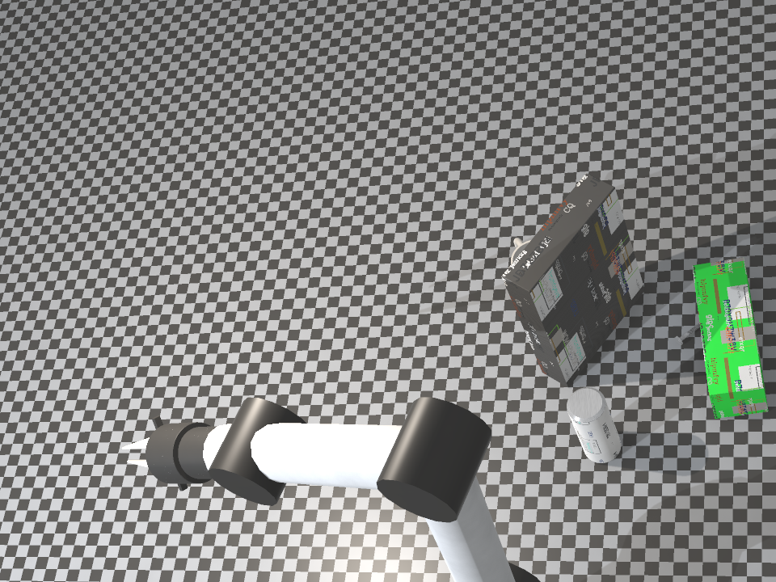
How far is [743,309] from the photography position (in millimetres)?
2218

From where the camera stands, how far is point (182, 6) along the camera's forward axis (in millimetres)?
2970

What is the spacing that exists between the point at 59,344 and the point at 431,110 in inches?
28.62

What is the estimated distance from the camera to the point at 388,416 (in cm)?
237.5

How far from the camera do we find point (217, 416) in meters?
2.462

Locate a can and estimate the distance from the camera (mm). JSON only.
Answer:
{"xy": [593, 424], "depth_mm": 2136}

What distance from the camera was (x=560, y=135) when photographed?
2559 mm

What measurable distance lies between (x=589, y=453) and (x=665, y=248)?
0.365m

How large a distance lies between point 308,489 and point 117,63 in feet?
3.278

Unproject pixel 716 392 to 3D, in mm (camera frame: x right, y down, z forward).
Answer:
(445, 137, 2162)

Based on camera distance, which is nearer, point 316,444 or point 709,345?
point 316,444

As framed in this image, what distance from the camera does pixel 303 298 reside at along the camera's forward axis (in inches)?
99.77

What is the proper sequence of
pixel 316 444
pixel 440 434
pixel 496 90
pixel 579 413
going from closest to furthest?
1. pixel 440 434
2. pixel 316 444
3. pixel 579 413
4. pixel 496 90

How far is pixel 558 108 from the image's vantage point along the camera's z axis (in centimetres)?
258.9

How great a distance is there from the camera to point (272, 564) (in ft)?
7.543

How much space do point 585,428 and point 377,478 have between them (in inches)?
22.20

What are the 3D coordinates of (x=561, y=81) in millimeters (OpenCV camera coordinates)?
(284, -344, 2618)
